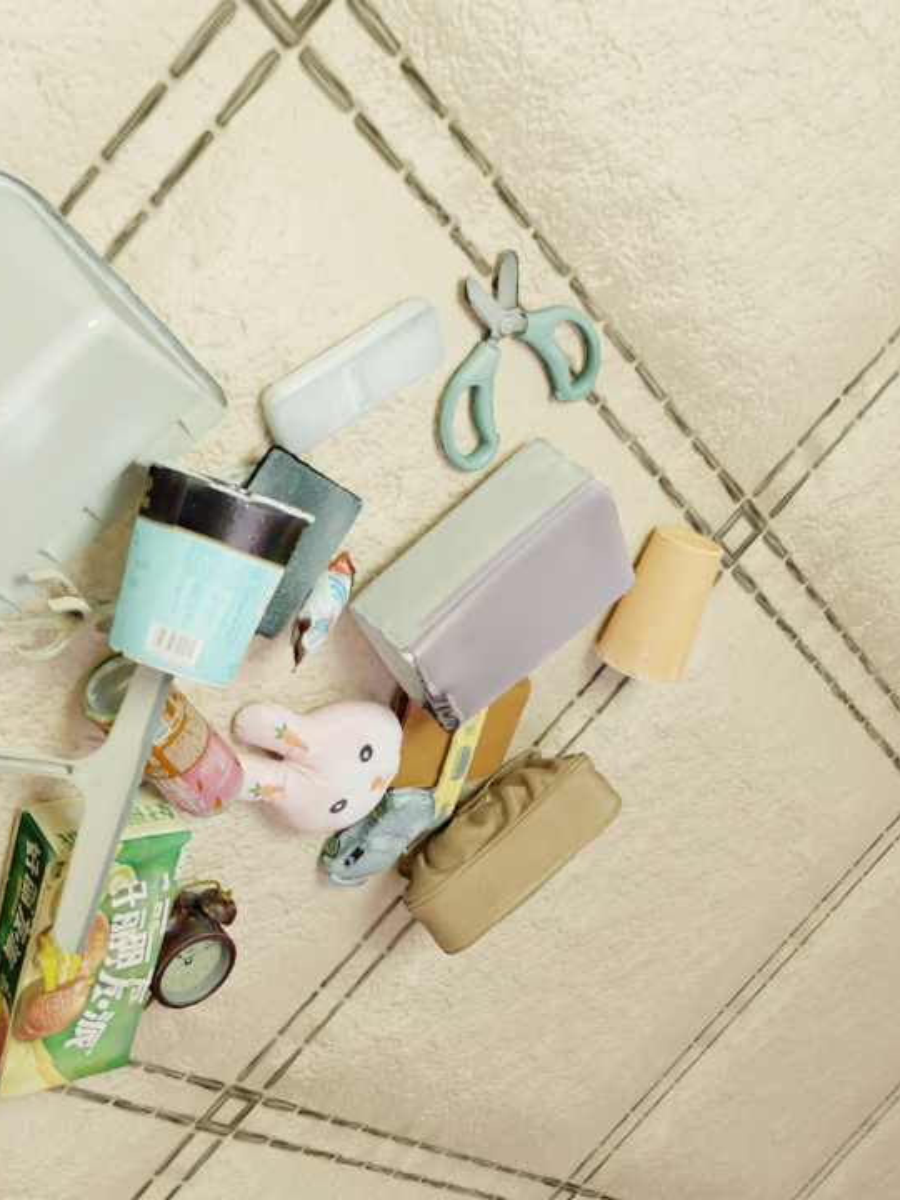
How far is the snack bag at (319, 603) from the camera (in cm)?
108.5
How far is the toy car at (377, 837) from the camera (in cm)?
126.8
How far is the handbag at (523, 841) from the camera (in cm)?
132.0
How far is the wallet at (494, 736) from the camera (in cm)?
127.3
